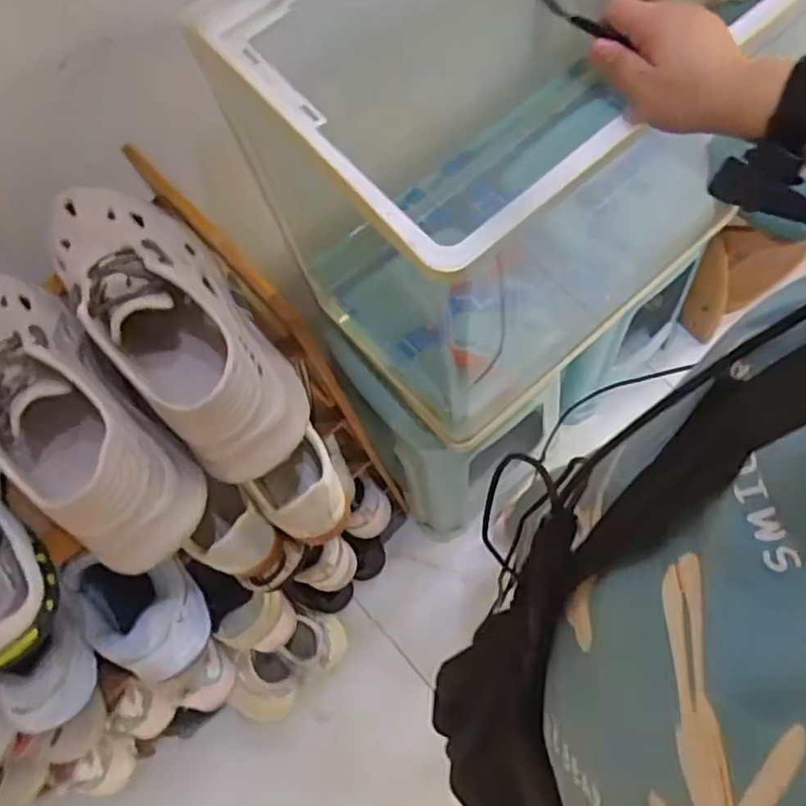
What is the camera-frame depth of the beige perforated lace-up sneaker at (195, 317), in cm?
51.2
